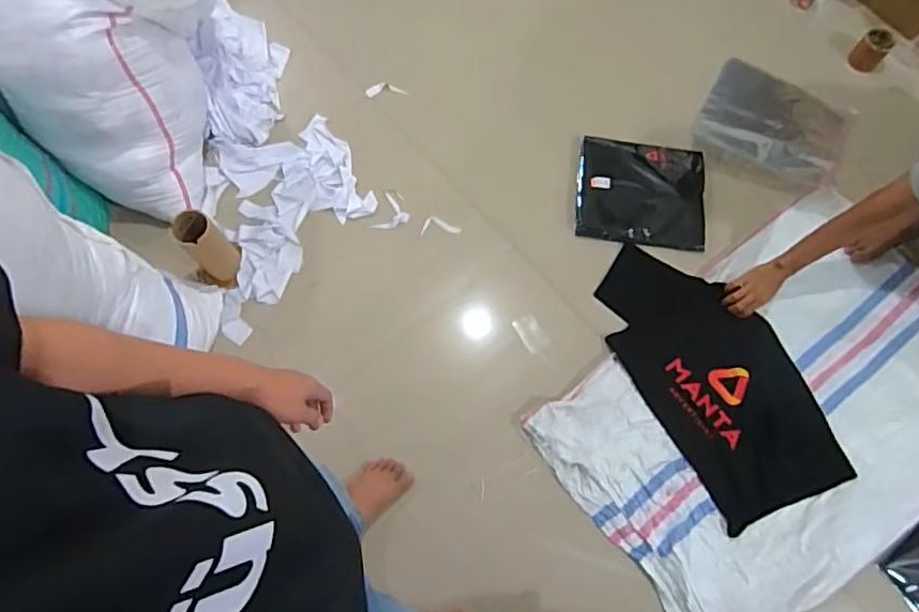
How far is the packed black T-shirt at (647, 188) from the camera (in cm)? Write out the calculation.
Edge pixels: (574, 196), (704, 196)
True size ≈ 34.1 cm
Size in pixels = 704 − 574 = 130 px
Focal length ≈ 610 px
Distance = focal length × true size / size in pixels = 610 × 34.1 / 130 = 160.0 cm
